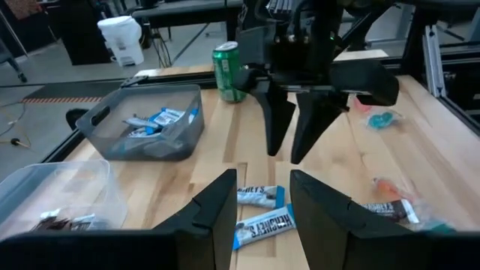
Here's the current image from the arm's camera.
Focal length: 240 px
Q: The green can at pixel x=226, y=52 within 30 inches of the fingers' ends?
A: Yes
